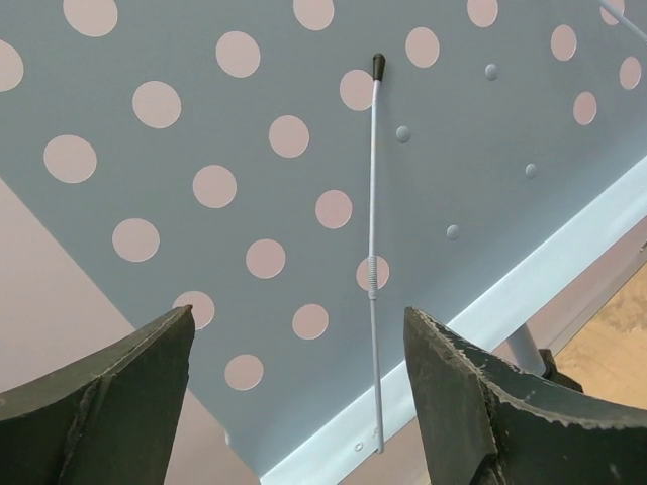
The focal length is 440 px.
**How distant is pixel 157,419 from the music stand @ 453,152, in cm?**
20

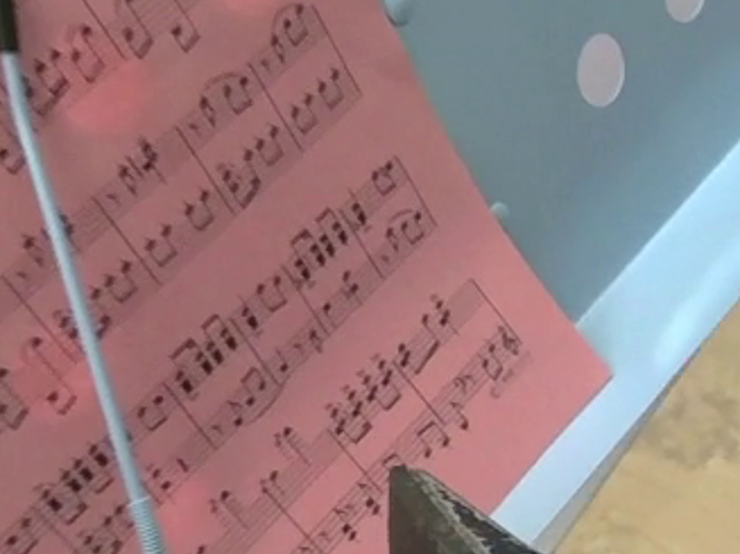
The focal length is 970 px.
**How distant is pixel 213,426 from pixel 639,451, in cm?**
68

